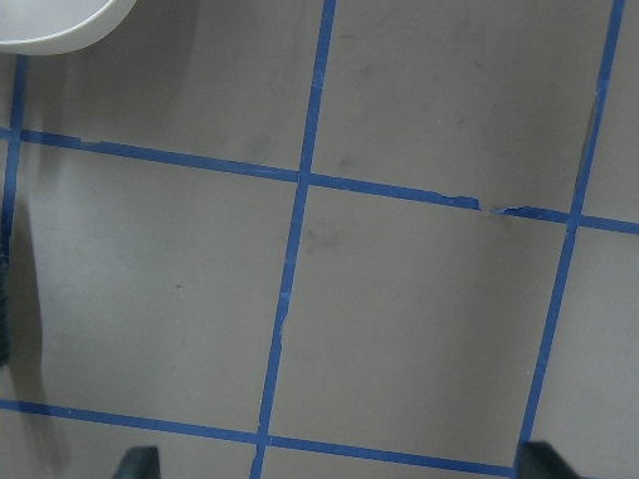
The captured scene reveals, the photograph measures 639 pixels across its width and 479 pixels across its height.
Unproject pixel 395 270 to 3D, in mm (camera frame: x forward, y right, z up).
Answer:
(509, 66, -27)

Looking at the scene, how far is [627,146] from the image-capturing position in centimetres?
50.5

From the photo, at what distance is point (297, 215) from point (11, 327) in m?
0.268

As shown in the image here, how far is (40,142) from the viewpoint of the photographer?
0.478 metres

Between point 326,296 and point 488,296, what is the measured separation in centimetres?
14.3

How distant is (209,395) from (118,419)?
0.084 metres

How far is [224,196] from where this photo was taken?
1.614 ft

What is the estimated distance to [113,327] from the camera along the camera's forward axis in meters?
0.502

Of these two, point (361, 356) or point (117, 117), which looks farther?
point (361, 356)

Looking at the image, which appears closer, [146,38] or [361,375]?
[146,38]

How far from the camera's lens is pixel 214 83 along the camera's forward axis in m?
0.479

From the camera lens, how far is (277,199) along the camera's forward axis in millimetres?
495

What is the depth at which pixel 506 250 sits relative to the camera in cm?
51.2

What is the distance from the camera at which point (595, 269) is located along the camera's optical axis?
51.8 centimetres

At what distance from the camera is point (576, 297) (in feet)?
1.709

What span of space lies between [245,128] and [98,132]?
12.3cm

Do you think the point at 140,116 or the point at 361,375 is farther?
the point at 361,375

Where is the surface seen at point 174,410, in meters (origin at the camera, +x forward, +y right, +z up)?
(0.515, -0.130, -0.153)

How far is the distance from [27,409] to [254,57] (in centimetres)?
36.8

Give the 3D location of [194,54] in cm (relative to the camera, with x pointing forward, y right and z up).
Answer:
(47.5, -10.3, 15.2)

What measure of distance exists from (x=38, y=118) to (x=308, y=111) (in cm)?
22.5
